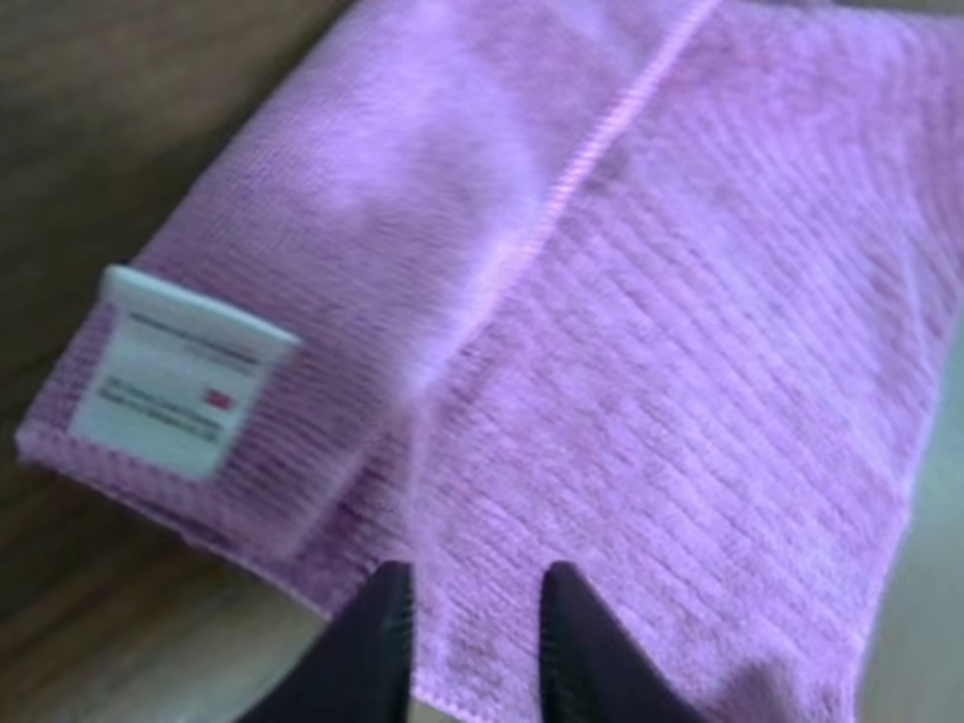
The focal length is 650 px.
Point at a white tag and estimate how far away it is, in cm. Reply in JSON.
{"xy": [191, 358], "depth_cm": 10.0}
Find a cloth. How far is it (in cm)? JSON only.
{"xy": [615, 227], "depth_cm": 17.4}
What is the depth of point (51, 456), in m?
0.098
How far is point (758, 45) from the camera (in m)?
0.195
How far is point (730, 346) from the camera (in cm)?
19.0
